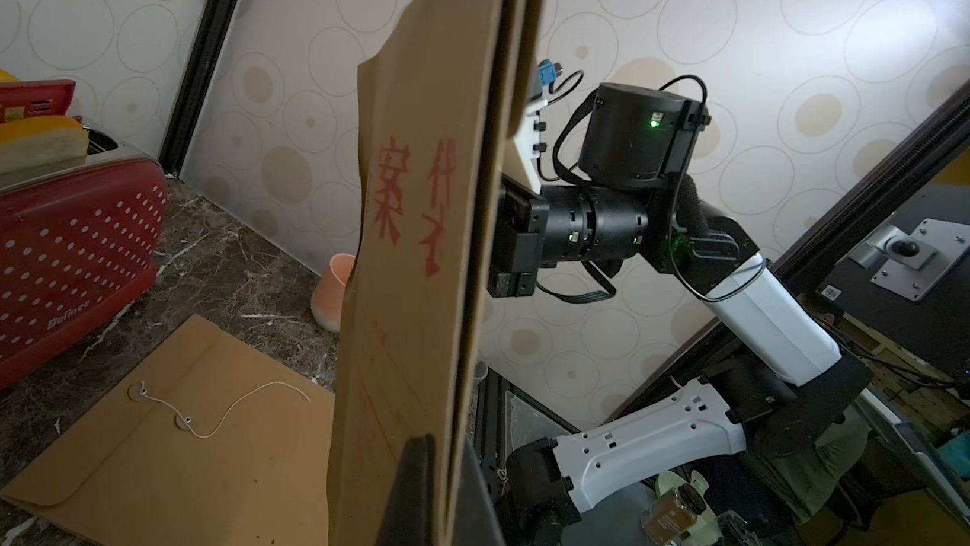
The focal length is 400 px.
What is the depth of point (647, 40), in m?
0.60
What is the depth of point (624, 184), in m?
0.28
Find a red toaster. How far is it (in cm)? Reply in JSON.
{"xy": [11, 259], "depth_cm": 30.3}
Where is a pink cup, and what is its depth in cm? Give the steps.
Location: (327, 299)
Edge pixels: (323, 327), (338, 254)
Apparent size = sqrt((338 - 323)**2 + (327 - 254)**2) = 75 px
True size ~ 11.3 cm
Depth = focal length * true size / apparent size = 400 * 11.3 / 75 = 60.3 cm
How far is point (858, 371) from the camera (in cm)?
38.0
